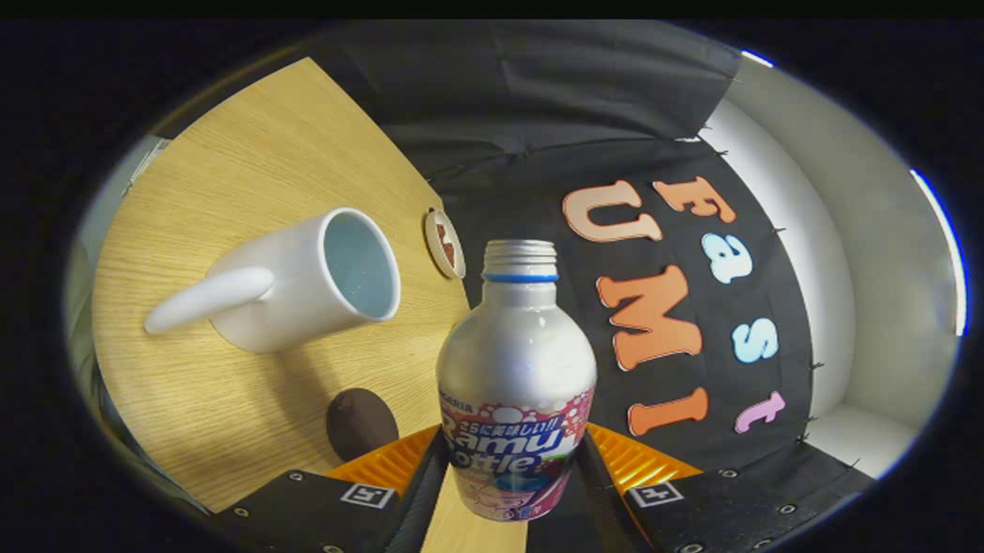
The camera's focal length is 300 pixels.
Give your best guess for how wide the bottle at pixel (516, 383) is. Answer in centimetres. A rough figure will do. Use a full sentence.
Width-wise, the bottle at pixel (516, 383) comes in at 6 cm.

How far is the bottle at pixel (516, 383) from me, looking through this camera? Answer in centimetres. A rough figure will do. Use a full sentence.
The image puts the bottle at pixel (516, 383) at a depth of 10 cm.

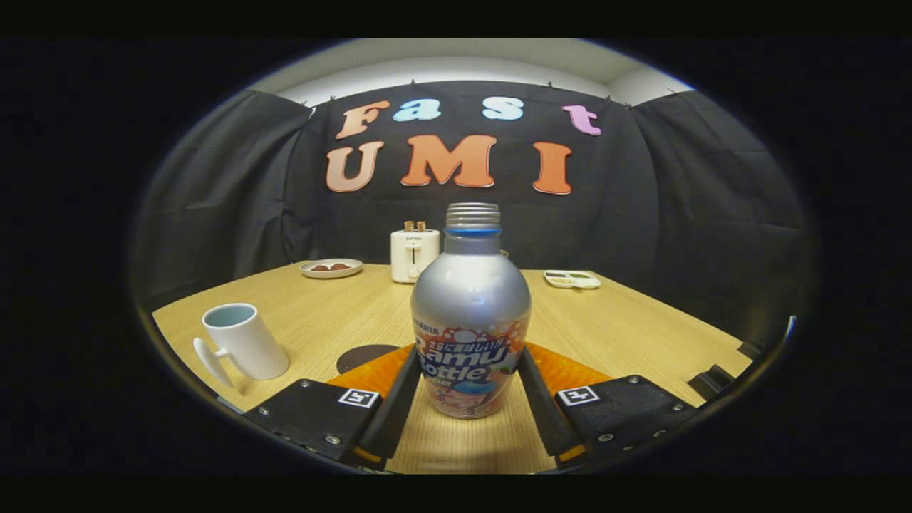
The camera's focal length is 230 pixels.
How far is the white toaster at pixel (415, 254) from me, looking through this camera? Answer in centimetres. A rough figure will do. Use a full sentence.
The image puts the white toaster at pixel (415, 254) at a depth of 62 cm.

